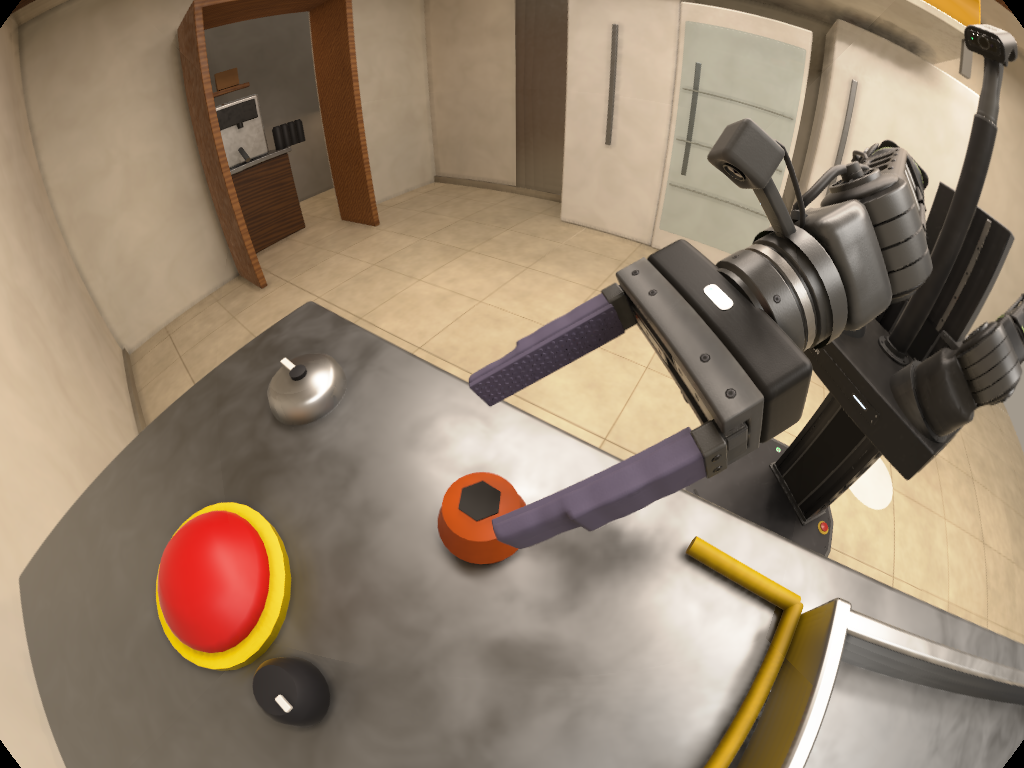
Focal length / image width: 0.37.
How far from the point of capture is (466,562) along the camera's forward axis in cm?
25.6

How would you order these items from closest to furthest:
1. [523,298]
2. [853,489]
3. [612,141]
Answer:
[853,489] → [523,298] → [612,141]

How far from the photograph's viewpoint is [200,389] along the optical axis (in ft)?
1.258

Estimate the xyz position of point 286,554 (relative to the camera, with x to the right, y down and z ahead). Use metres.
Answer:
(-0.185, 0.140, 0.248)

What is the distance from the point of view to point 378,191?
3532 mm

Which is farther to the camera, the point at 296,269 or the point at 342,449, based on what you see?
the point at 296,269

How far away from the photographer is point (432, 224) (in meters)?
3.035

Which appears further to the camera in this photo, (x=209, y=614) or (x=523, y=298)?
(x=523, y=298)

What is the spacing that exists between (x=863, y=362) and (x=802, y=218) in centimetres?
59.9

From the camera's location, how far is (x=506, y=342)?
1.854 m

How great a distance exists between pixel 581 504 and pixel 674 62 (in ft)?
9.360

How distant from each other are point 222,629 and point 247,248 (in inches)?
112.44

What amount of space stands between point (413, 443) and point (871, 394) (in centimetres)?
70.7

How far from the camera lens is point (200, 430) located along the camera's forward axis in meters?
0.336

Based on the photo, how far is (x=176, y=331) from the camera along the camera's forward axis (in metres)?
2.084

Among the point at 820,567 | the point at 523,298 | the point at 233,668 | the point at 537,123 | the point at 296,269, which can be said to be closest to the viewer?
the point at 233,668

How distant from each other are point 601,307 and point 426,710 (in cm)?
28.0

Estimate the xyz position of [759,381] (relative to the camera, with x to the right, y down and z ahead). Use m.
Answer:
(0.095, -0.001, 0.123)

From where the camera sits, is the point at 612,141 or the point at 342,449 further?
the point at 612,141

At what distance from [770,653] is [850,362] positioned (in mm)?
554

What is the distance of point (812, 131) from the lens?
1656 mm

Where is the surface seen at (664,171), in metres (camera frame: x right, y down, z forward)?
(1.092, -1.522, 2.242)

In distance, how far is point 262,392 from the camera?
37.9 centimetres
